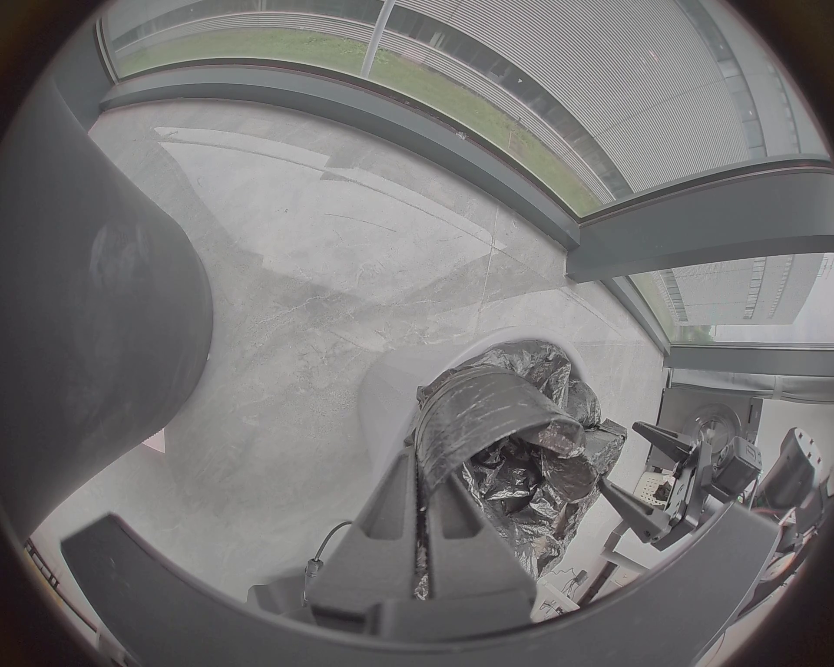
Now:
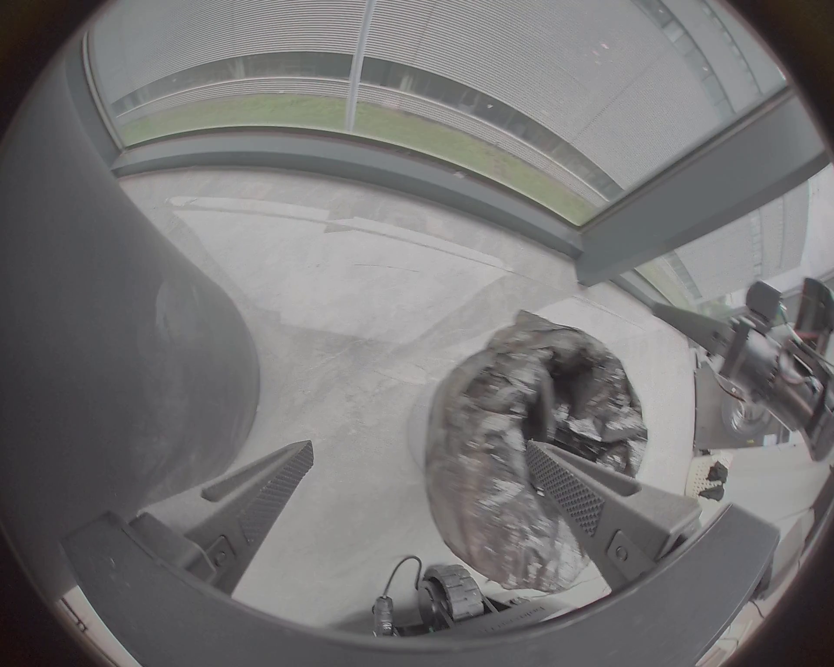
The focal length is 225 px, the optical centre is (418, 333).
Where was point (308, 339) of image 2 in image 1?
[265, 289]
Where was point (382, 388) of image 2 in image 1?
[337, 351]
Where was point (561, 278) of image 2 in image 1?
[550, 267]
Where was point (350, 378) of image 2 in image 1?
[304, 336]
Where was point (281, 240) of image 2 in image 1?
[254, 179]
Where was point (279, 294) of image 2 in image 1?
[243, 237]
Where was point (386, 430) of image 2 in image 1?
[336, 394]
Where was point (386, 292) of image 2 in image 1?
[357, 249]
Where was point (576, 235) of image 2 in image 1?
[575, 226]
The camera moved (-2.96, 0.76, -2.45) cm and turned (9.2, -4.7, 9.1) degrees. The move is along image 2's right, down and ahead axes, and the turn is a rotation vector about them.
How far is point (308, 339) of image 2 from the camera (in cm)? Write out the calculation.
In image 1: (265, 289)
Lens distortion: too large to triangulate
Depth ≈ 33.9 cm
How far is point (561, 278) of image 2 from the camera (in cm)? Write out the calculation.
In image 1: (550, 267)
Lens distortion: too large to triangulate
Depth ≈ 54.8 cm
